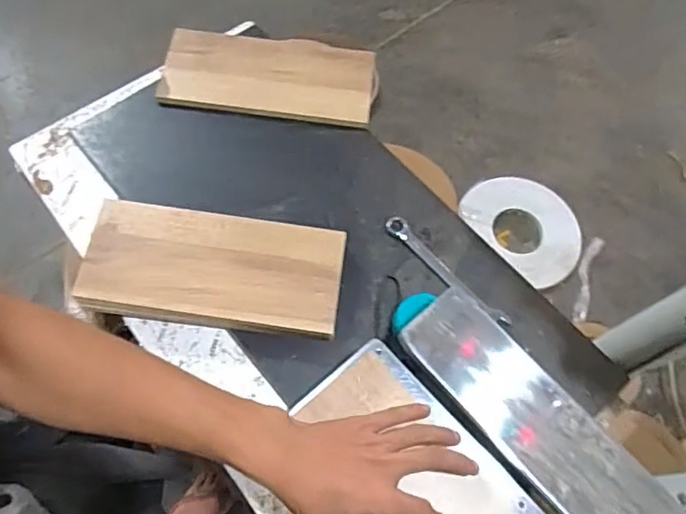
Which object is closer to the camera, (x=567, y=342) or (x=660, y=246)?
(x=567, y=342)

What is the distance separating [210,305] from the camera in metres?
0.645

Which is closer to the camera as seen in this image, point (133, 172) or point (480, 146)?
point (133, 172)

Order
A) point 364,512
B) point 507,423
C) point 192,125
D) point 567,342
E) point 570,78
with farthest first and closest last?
point 570,78 > point 192,125 > point 567,342 > point 507,423 > point 364,512

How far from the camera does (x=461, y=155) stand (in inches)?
72.49

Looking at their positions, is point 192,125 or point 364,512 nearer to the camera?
point 364,512

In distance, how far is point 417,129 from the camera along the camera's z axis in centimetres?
186.4

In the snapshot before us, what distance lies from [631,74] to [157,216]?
6.076ft

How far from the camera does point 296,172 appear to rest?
0.770 m

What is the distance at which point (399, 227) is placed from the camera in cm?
73.3

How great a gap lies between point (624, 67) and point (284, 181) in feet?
5.556

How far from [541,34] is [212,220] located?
1.786 meters

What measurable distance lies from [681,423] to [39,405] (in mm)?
1572

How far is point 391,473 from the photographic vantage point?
48.2 cm

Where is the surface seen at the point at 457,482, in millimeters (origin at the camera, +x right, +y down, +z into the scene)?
(106, 210, 540)

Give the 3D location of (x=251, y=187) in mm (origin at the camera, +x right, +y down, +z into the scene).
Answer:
(-122, -92, 757)

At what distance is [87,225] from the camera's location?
2.404 ft

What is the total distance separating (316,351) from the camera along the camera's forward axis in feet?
2.177

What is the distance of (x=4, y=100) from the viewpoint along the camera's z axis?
69.22 inches

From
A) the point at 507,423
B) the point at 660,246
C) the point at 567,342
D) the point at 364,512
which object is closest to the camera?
the point at 364,512

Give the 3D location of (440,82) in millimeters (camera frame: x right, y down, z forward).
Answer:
(316, -569, 1891)

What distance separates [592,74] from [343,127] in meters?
1.544

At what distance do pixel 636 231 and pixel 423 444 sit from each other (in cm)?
149.1
